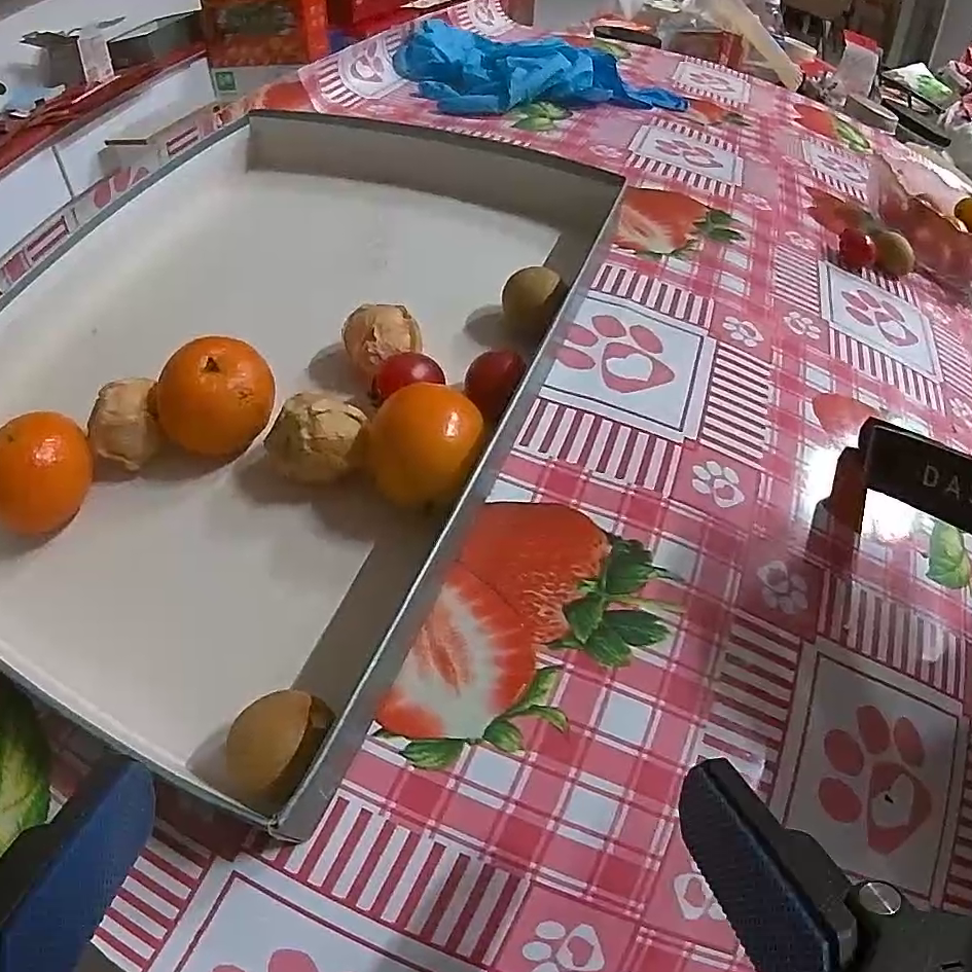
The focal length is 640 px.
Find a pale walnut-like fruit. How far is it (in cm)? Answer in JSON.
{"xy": [313, 442], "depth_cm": 17.3}
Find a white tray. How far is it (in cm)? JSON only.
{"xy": [199, 586], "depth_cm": 17.6}
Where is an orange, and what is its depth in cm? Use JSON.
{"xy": [38, 462], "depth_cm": 16.5}
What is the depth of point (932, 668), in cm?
15.8
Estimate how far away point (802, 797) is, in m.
0.14
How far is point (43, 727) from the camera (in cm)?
15.8
